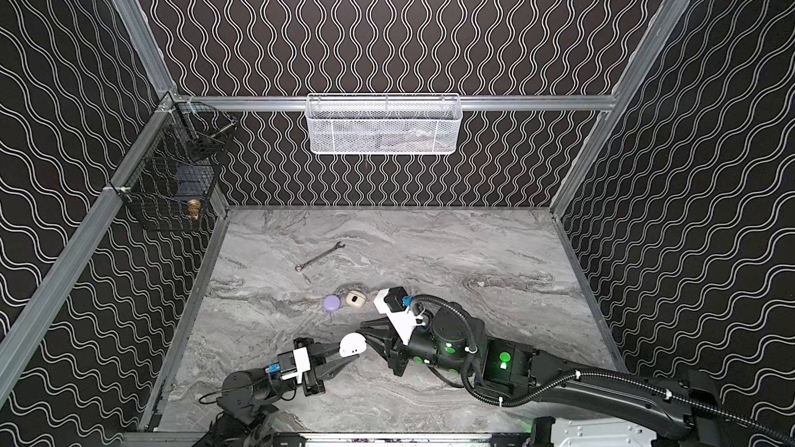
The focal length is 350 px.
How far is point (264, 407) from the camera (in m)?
0.63
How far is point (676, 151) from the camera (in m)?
0.77
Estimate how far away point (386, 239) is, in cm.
114.7
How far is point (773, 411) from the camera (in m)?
0.57
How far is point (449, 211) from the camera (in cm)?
123.1
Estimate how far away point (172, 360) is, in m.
0.94
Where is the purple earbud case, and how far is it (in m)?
(331, 302), 0.980 m
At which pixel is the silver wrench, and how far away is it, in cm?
(297, 268), 106.9 cm
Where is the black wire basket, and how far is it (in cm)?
(176, 180), 92.7 cm
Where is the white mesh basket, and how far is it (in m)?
(391, 124), 1.036 m
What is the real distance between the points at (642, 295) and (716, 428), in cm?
53.3
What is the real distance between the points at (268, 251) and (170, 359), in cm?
39.8
